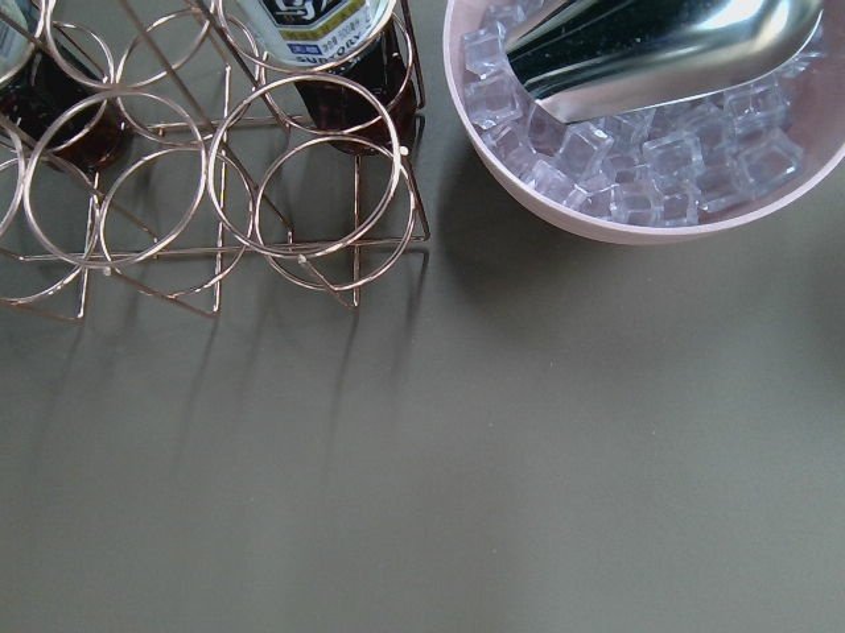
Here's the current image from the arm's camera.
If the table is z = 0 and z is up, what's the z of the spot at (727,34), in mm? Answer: 110
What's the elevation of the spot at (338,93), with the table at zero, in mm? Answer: 84
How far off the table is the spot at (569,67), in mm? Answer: 85
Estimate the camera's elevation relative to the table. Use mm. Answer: 364
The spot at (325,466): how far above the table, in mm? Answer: 0
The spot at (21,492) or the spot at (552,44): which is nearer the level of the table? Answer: spot at (21,492)
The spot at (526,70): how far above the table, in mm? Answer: 79
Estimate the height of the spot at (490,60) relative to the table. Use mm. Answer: 76
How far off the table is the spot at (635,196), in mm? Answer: 57
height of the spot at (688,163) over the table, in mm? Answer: 59
